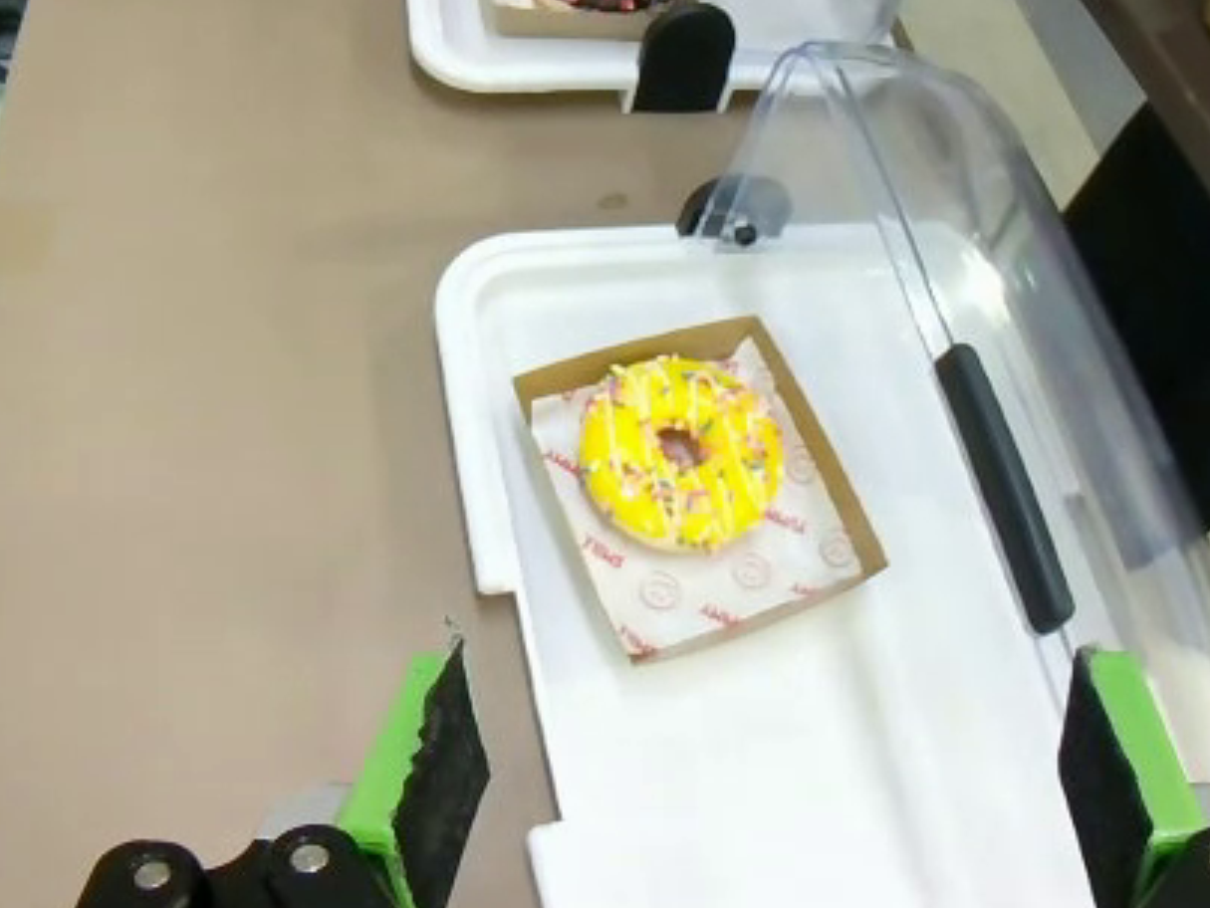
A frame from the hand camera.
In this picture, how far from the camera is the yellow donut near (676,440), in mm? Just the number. 485
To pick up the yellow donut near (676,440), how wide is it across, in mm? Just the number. 92
